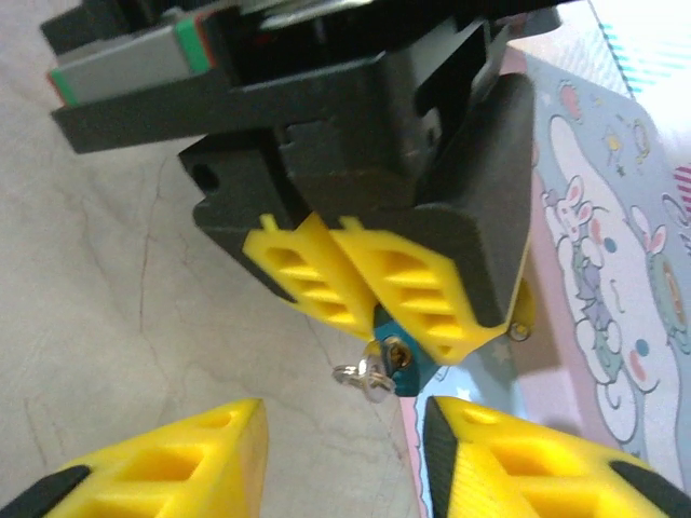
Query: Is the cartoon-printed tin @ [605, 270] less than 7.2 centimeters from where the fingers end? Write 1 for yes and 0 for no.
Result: 0
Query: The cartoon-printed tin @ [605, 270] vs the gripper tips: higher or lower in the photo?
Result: higher
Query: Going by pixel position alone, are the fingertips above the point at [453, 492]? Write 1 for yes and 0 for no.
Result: 1
